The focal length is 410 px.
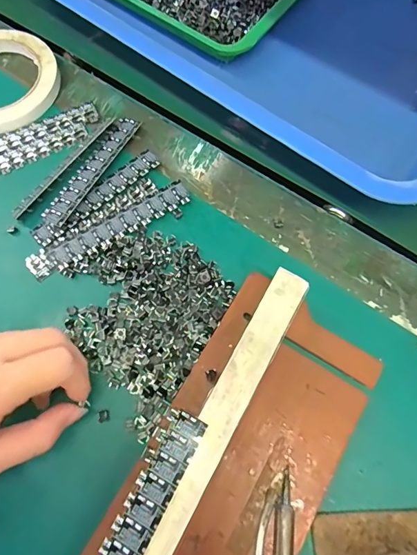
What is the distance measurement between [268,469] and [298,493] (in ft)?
0.067

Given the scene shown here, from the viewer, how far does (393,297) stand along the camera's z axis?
293 mm

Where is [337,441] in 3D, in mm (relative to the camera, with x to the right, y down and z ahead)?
(76, 97, 261)

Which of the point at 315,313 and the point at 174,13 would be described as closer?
the point at 315,313

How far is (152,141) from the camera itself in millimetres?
322

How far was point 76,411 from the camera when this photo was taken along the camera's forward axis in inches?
9.49

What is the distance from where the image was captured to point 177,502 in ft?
0.712

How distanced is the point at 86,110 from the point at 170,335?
199 mm

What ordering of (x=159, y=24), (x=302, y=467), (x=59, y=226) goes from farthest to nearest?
(x=159, y=24) → (x=59, y=226) → (x=302, y=467)

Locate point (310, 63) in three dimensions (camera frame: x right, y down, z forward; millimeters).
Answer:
(91, -191, 355)

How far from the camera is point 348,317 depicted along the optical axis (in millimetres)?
282

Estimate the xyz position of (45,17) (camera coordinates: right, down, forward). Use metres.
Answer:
(-0.157, -0.251, 0.364)

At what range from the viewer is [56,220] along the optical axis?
28.7 cm

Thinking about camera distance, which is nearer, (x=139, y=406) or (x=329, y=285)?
(x=139, y=406)

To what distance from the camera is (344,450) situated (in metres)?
0.260

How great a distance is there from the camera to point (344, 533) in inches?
9.85

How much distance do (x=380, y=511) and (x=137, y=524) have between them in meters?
0.140

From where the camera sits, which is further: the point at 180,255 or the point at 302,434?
the point at 180,255

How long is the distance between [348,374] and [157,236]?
155 millimetres

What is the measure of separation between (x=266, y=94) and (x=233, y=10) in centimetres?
8.7

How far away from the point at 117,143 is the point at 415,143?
0.243 meters

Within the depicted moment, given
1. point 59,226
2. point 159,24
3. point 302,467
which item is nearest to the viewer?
point 302,467

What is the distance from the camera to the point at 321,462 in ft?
0.843
